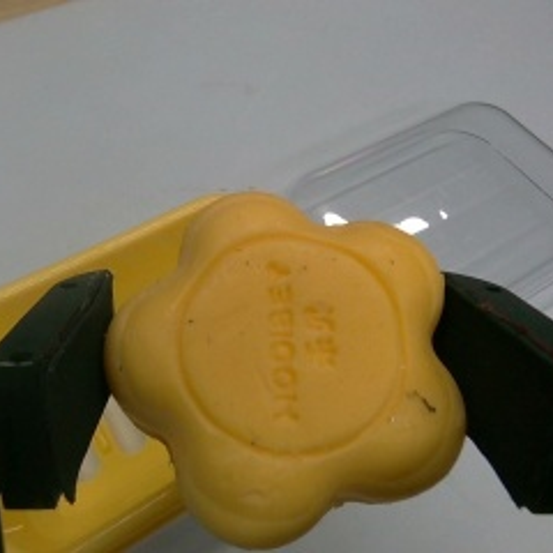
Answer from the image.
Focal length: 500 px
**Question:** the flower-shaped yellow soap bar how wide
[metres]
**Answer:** around 0.056 meters

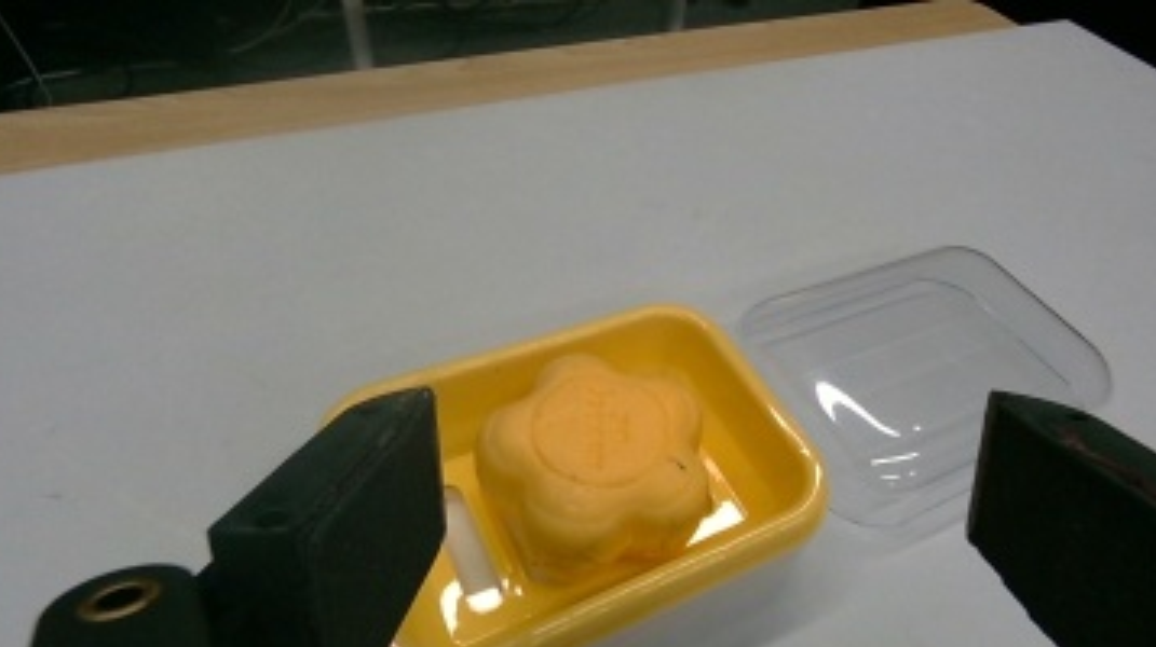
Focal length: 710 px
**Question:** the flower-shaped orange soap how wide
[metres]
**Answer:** around 0.060 meters

